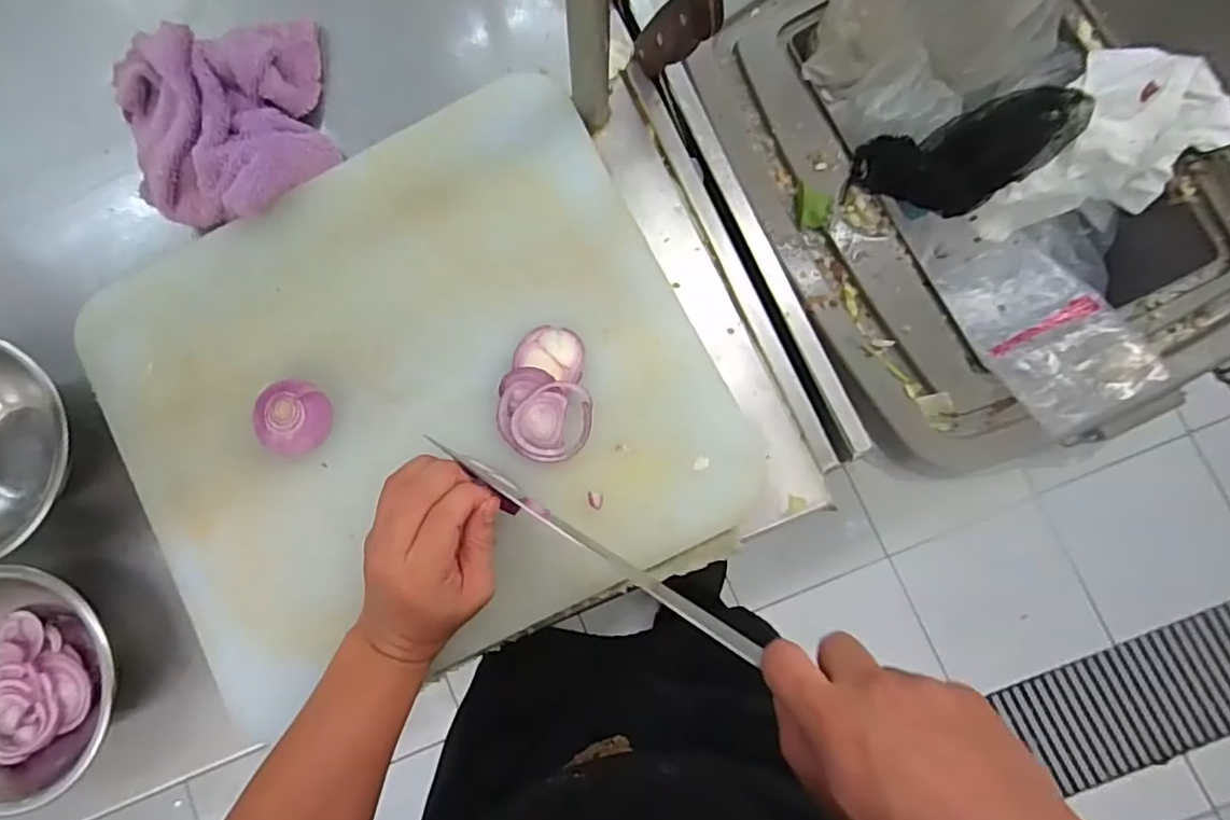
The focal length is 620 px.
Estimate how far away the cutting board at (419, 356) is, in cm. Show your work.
Opposite edges: (154, 534), (667, 277)
Real span: about 38.9 cm
Span in the image = sqrt((667 - 154)^2 + (534 - 277)^2) = 574 px
Distance from the camera = focal length * real span / span in the image = 620 * 38.9 / 574 = 42.0 cm
